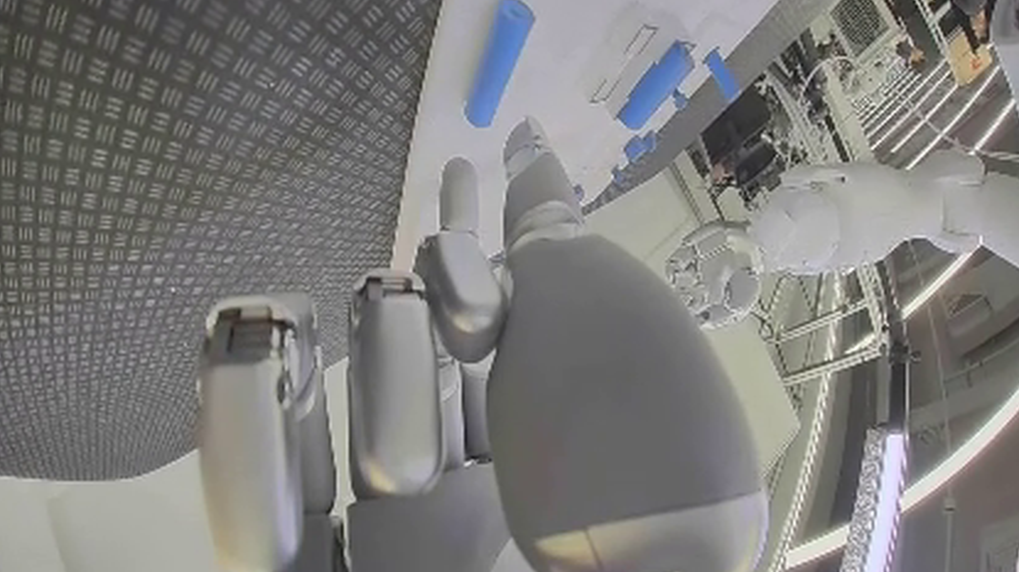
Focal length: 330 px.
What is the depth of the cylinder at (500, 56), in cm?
12.2
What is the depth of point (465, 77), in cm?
13.9
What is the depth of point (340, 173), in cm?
14.3
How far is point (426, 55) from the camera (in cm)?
12.2
